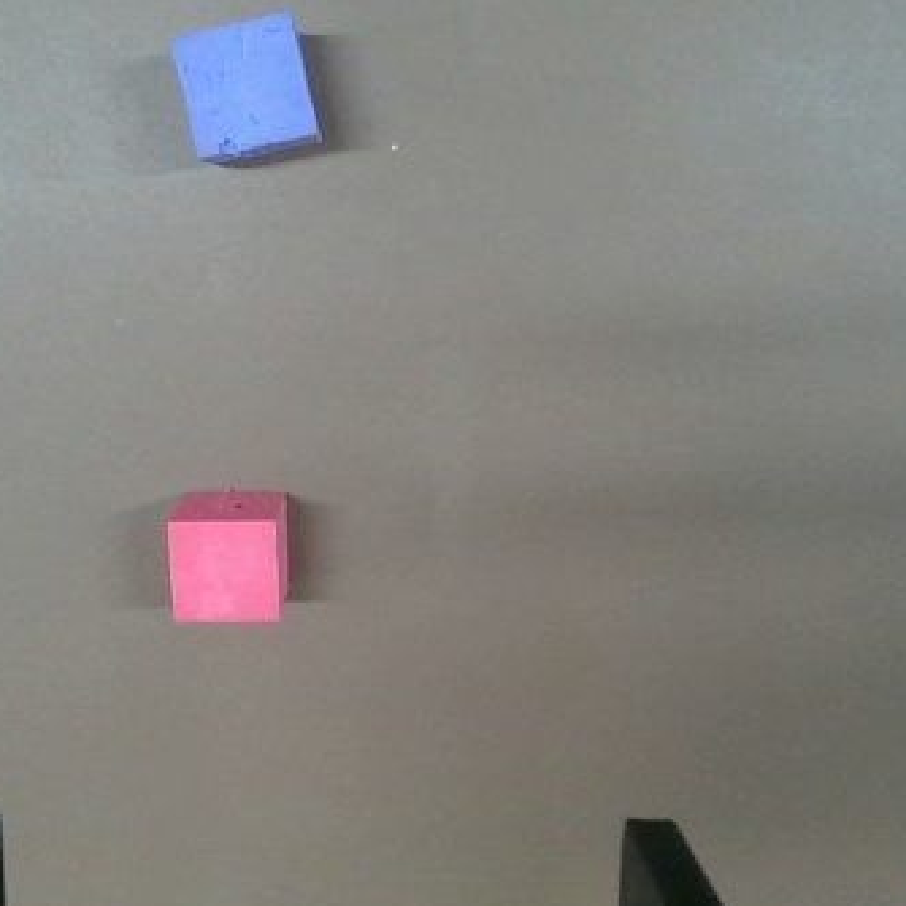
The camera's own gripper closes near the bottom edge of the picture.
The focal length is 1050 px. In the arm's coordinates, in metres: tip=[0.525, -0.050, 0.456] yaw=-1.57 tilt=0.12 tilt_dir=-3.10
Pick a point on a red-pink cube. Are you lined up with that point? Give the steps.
Red-pink cube: at (225, 558)
Going straight down, the gripper lands at: (356, 427)
Error right in the picture ≈ -0.072 m
Error up in the picture ≈ -0.063 m
Picture right, in the arm's axes = (cos(yaw), sin(yaw)) = (cos(-1.57), sin(-1.57)) = (0.001, -1.000)
Picture up, in the arm's axes = (-sin(yaw), cos(yaw)) = (1.000, 0.001)
Move = error right * picture right + error up * picture up = -0.072 * (0.001, -1.000) + (-0.063) * (1.000, 0.001) = (-0.063, 0.072) m
Target = tip + move = (0.525, -0.050) + (-0.063, 0.072) = (0.462, 0.022) m
Length of the move = sqrt((-0.063)^2 + 0.072^2) = 0.096 m
Lined up (within 0.02 m)? 0.096 >= 0.02, so no
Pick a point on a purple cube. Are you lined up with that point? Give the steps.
Purple cube: at (247, 90)
Going straight down, the gripper lands at: (356, 427)
Error right in the picture ≈ -0.049 m
Error up in the picture ≈ 0.179 m
Picture right, in the arm's axes = (cos(yaw), sin(yaw)) = (cos(-1.57), sin(-1.57)) = (0.001, -1.000)
Picture up, in the arm's axes = (-sin(yaw), cos(yaw)) = (1.000, 0.001)
Move = error right * picture right + error up * picture up = -0.049 * (0.001, -1.000) + 0.179 * (1.000, 0.001) = (0.179, 0.049) m
Target = tip + move = (0.525, -0.050) + (0.179, 0.049) = (0.704, -0.001) m
Length of the move = sqrt(0.179^2 + 0.049^2) = 0.186 m
Lined up (within 0.02 m)? 0.186 >= 0.02, so no
